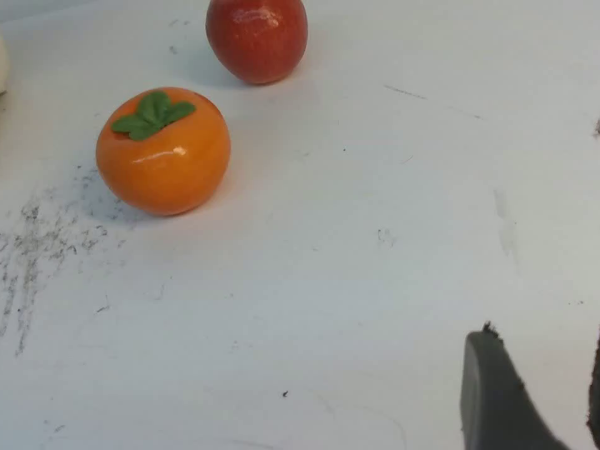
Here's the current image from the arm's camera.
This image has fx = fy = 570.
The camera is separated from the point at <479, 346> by 0.10 m.
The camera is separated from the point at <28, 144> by 0.49 m.
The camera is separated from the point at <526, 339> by 0.25 m.
